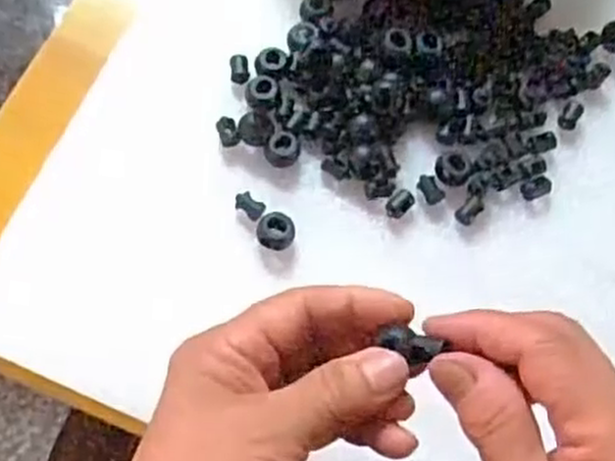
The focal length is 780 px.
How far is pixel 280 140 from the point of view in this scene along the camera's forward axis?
1.285 feet

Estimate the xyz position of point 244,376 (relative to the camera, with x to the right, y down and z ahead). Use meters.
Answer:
(-0.021, 0.050, 0.266)

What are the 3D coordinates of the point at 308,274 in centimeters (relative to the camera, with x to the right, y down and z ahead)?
(0.0, 2.1, 37.6)

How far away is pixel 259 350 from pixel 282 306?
18 mm

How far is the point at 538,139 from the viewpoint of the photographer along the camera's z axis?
0.405m

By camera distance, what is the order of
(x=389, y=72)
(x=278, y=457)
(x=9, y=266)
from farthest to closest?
(x=389, y=72)
(x=9, y=266)
(x=278, y=457)

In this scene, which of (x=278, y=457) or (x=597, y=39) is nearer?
(x=278, y=457)

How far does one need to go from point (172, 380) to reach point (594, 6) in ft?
1.034

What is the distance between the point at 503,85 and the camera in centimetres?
41.2

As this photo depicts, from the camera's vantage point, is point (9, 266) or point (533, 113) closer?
point (9, 266)

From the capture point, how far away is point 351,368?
0.273 meters

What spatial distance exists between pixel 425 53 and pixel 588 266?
0.133 metres

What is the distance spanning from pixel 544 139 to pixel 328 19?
12.8 cm

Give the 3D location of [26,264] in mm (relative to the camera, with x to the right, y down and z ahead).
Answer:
(-132, 16, 365)

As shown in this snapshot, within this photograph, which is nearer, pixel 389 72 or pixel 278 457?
pixel 278 457

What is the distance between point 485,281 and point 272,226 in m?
0.106

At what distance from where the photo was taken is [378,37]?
40.4 centimetres

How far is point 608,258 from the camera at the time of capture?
1.279 ft

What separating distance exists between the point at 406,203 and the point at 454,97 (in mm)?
64

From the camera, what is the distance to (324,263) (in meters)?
0.378

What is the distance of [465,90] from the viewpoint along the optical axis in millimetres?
406

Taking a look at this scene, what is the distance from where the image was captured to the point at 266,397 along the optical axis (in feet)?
0.859

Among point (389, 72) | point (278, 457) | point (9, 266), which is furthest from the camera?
point (389, 72)
